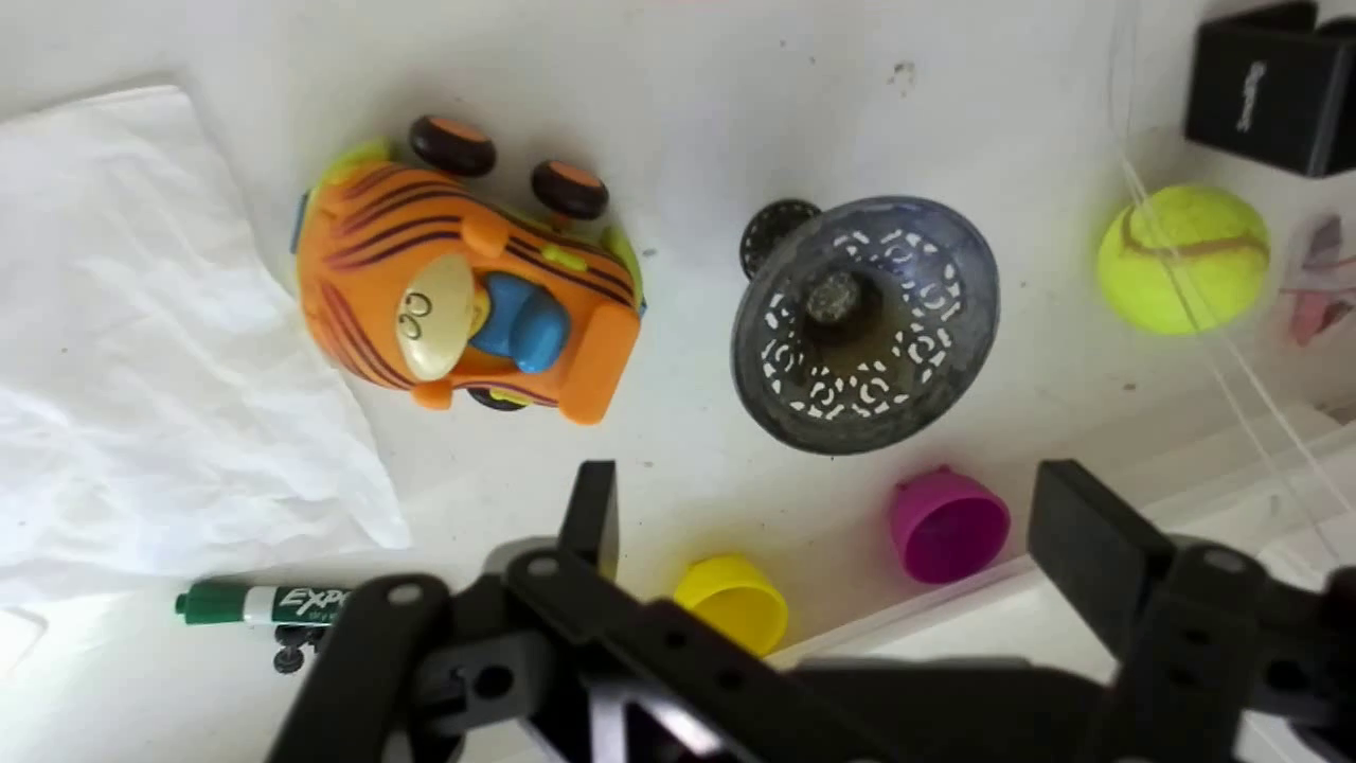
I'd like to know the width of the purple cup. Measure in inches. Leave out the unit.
2.3

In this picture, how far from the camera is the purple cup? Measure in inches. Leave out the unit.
16.3

